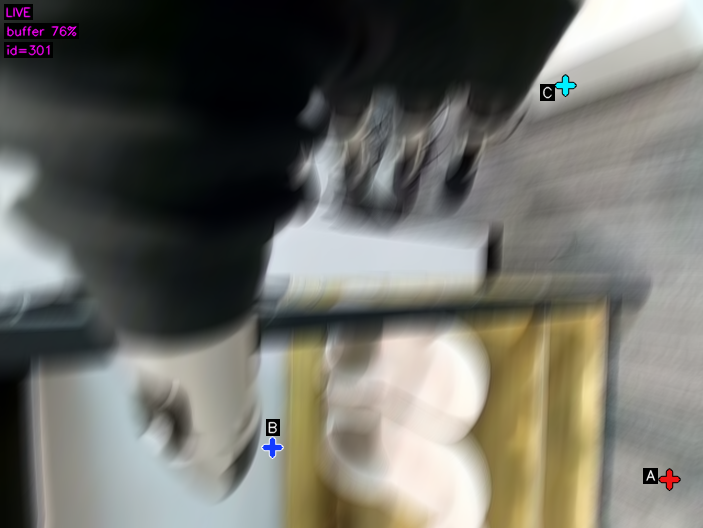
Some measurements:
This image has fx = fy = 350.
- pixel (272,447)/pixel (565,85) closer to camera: pixel (272,447)
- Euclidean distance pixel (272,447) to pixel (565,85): 717 millimetres
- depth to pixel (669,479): 499 millimetres
